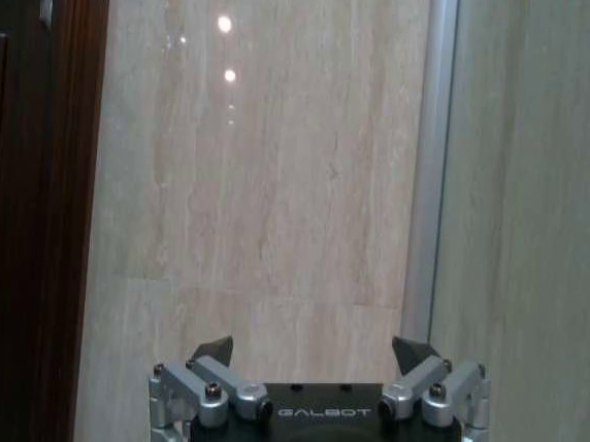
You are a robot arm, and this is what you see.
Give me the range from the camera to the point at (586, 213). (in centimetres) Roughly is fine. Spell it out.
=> Sixty-five centimetres.
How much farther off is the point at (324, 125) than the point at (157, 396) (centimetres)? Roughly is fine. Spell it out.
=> Forty-one centimetres.
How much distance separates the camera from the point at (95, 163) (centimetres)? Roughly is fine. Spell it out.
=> Forty-nine centimetres.
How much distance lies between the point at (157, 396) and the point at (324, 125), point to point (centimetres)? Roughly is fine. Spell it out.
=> Forty-six centimetres.
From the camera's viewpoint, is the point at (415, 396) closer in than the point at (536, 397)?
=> Yep.
